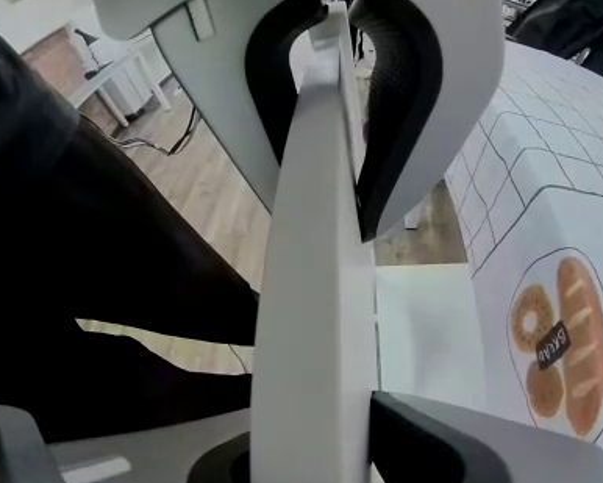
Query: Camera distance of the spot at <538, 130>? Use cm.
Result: The spot at <538, 130> sits about 16.8 cm away.
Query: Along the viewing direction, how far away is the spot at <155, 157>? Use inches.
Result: I'd say 71.7 in.
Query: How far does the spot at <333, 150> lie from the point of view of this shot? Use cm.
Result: The camera is 8.7 cm from the spot at <333, 150>.
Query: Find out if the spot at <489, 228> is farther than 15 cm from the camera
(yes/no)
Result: Yes
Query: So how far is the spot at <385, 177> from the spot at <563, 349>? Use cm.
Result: Best guess: 18.4 cm.
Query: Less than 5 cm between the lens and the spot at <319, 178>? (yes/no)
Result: No
